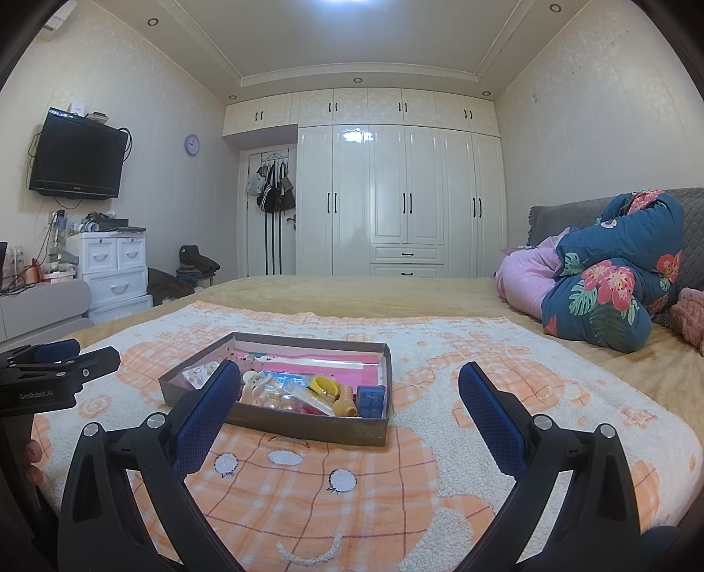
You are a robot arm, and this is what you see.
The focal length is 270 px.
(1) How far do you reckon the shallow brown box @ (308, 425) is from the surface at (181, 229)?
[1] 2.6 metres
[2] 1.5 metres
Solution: 1
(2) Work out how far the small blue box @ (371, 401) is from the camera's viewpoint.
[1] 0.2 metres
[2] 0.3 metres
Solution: 2
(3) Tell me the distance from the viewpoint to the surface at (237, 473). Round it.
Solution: 0.2 metres
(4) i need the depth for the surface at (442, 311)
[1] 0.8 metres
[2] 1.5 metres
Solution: 1
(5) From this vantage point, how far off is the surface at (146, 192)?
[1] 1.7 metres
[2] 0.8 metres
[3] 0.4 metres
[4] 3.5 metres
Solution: 1
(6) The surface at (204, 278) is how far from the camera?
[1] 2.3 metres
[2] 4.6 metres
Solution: 1
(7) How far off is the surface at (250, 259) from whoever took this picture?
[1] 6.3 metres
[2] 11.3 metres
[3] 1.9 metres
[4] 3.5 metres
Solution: 4
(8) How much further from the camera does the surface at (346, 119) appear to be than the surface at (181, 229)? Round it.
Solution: 0.4 metres
